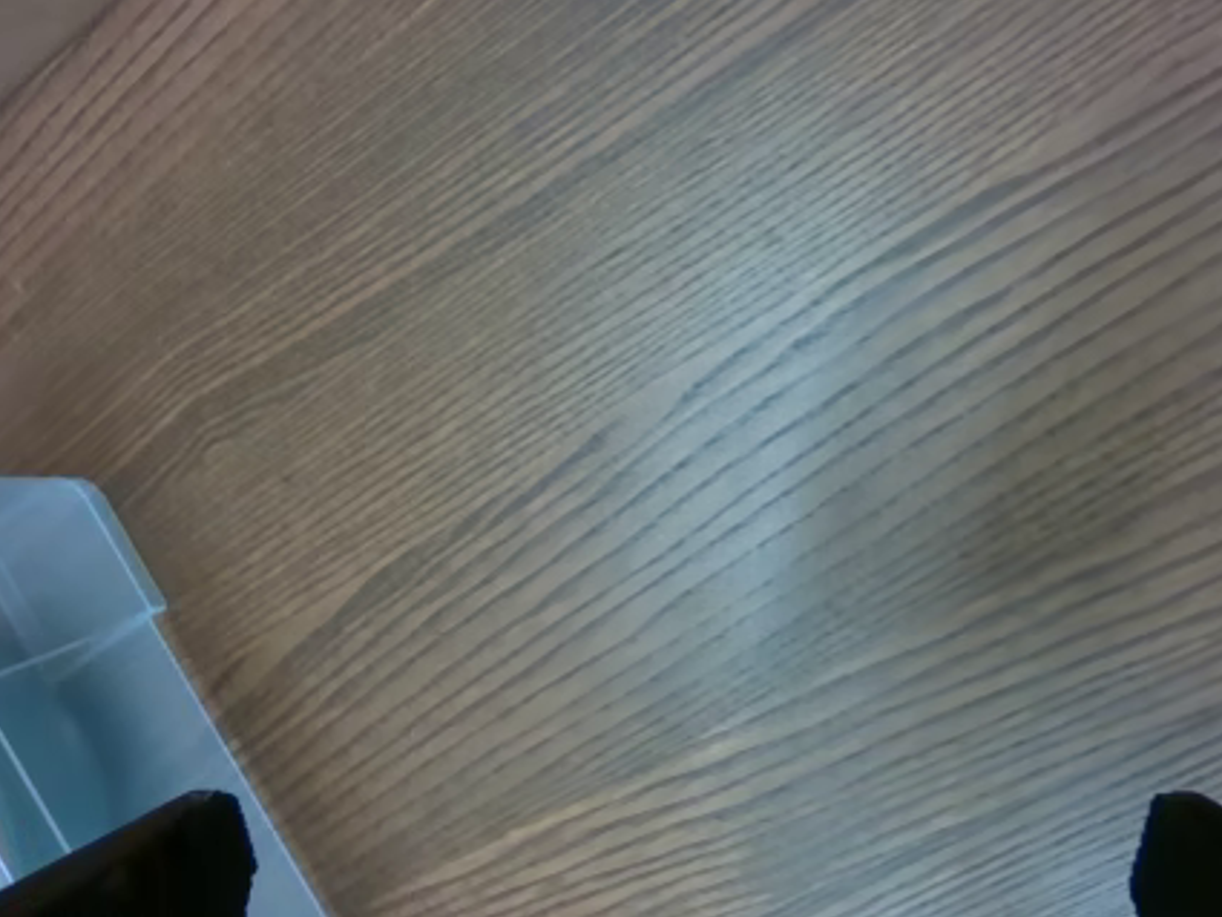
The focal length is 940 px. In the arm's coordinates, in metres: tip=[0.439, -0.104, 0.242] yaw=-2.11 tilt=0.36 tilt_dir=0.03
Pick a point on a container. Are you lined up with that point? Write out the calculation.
Container: pixel (38, 596)
Going straight down, the gripper lands at: (820, 521)
Error right in the picture ~ -0.340 m
Error up in the picture ~ -0.046 m
Picture right, in the arm's axes = (cos(yaw), sin(yaw)) = (cos(-2.11), sin(-2.11)) = (-0.513, -0.858)
Picture up, in the arm's axes = (-sin(yaw), cos(yaw)) = (0.858, -0.513)
Move = error right * picture right + error up * picture up = -0.340 * (-0.513, -0.858) + (-0.046) * (0.858, -0.513) = (0.135, 0.315) m
Target = tip + move = (0.439, -0.104) + (0.135, 0.315) = (0.574, 0.211) m
Length of the move = sqrt(0.135**2 + 0.315**2) = 0.343 m
Lined up (within 0.02 m)? 0.343 >= 0.02, so no
